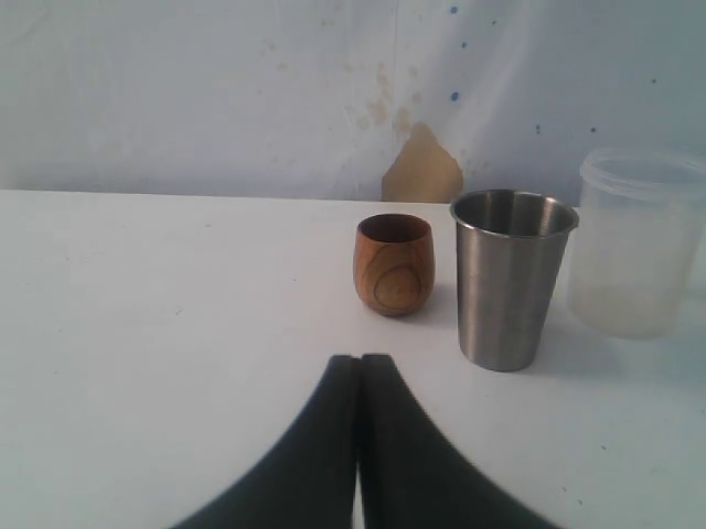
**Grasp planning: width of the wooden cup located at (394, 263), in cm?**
7 cm

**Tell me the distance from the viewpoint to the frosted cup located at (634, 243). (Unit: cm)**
43 cm

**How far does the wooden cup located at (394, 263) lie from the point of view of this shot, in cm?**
46 cm

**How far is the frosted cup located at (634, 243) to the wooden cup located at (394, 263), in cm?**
19 cm

